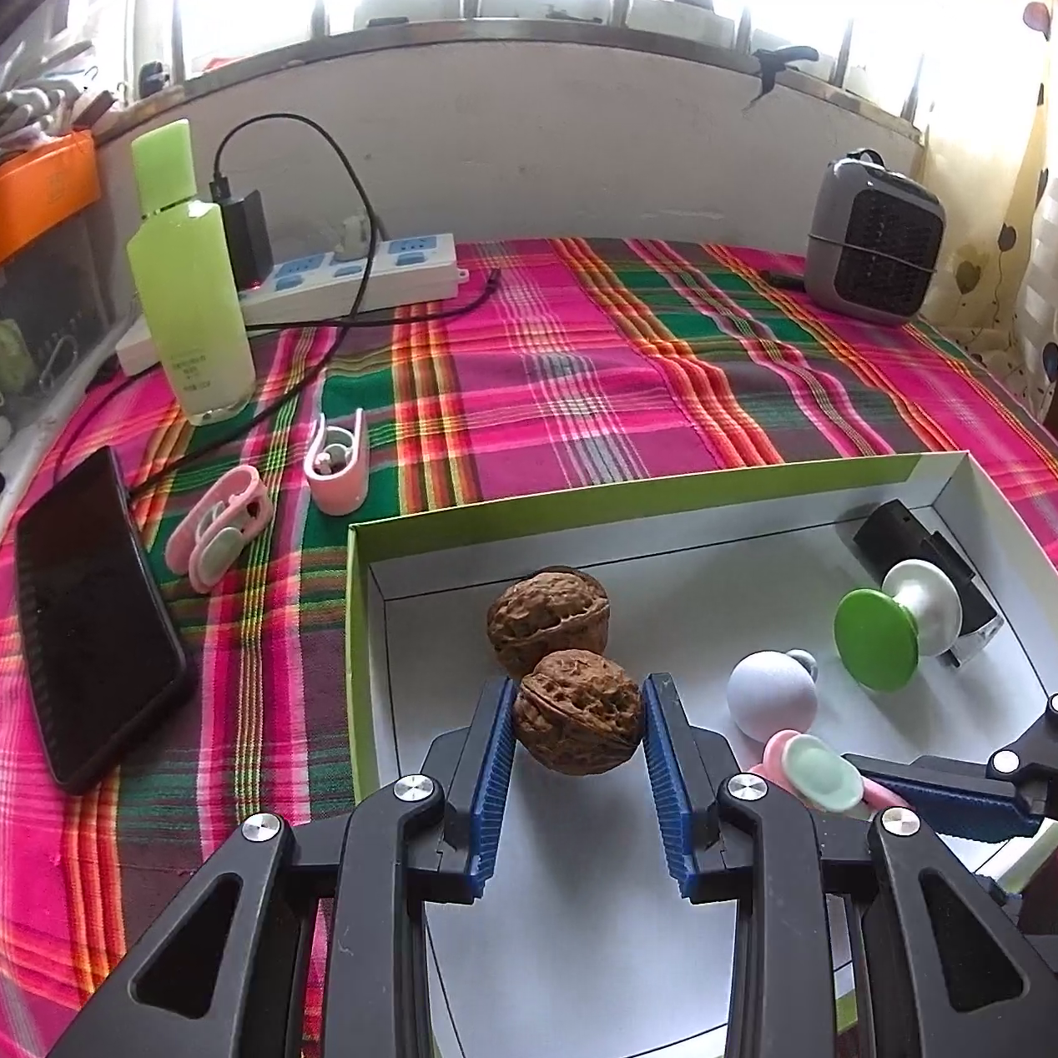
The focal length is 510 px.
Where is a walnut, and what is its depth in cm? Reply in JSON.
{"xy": [579, 708], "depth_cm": 10.8}
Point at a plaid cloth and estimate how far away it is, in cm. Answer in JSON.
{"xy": [612, 359], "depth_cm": 24.4}
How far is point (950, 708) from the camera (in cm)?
14.0
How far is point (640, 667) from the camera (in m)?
0.146
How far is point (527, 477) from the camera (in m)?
0.190
